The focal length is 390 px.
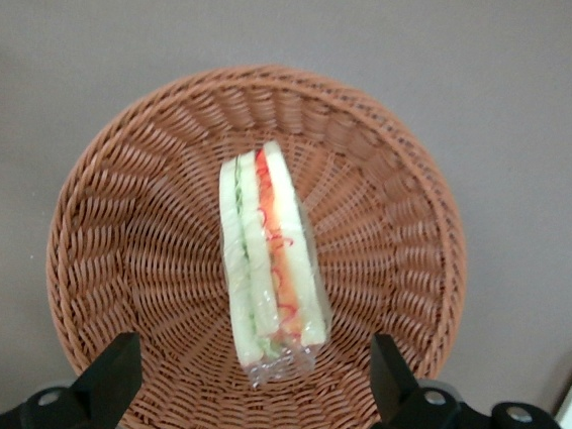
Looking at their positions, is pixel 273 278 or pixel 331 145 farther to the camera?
pixel 331 145

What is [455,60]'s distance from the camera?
0.314 metres

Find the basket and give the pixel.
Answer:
(114,230)

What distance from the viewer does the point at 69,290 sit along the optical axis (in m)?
0.281

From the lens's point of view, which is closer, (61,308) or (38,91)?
(61,308)

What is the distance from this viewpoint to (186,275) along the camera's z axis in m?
0.312

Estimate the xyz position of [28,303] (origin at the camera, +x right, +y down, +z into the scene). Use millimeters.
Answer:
(-217, 75, 330)

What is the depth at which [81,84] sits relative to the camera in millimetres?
313

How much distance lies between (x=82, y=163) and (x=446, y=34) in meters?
0.292

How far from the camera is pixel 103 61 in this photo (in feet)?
1.021

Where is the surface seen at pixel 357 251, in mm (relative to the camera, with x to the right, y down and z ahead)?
(56, 29, 309)

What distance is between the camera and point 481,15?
0.311 m

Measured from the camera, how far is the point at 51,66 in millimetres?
311

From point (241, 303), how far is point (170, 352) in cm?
15.0

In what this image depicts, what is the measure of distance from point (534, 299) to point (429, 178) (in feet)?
0.548

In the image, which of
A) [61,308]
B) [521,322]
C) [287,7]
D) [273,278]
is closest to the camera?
[273,278]

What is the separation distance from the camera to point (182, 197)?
309mm

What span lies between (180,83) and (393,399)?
0.739 ft
